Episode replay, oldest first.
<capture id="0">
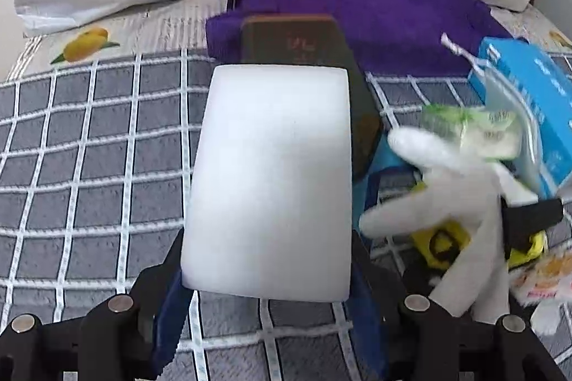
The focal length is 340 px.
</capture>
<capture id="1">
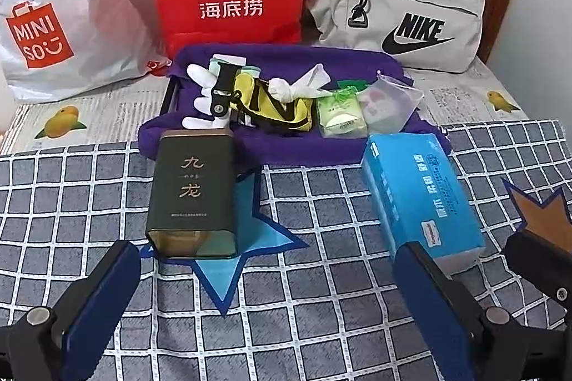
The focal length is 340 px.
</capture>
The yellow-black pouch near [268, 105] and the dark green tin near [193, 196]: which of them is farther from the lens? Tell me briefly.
the yellow-black pouch

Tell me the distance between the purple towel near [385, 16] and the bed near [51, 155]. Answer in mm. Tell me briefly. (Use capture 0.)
389 mm

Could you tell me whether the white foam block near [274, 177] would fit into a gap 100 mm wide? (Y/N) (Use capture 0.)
Y

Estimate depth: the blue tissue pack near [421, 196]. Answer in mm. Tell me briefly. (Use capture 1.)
Close to 310 mm.

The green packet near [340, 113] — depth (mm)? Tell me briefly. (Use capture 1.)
414 mm, roughly.

